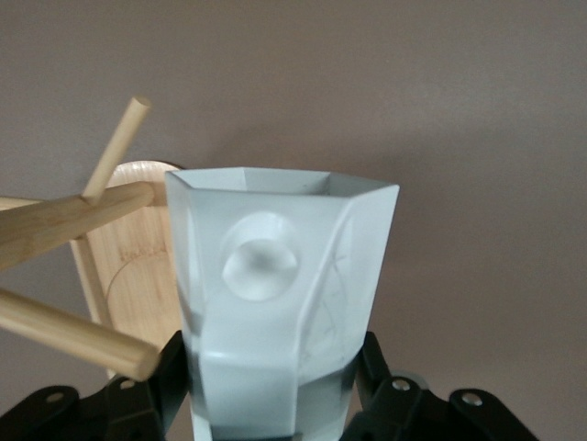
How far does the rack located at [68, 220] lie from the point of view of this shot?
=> 18 centimeters.
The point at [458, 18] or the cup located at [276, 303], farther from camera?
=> The point at [458, 18].
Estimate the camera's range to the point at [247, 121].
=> 35 centimeters.
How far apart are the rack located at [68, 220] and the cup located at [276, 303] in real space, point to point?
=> 14 centimeters.
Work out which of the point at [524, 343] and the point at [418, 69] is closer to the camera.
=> The point at [418, 69].
